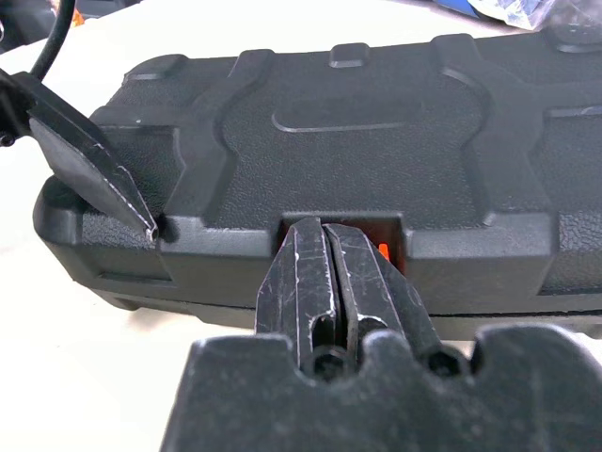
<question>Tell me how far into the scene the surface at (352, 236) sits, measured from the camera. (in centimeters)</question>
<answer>9.5</answer>
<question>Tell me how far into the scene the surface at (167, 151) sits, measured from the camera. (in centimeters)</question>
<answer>13.8</answer>
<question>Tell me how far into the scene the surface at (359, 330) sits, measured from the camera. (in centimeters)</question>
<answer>6.1</answer>
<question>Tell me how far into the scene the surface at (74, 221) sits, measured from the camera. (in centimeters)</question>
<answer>12.5</answer>
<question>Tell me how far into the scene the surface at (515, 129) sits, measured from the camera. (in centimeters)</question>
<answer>12.0</answer>
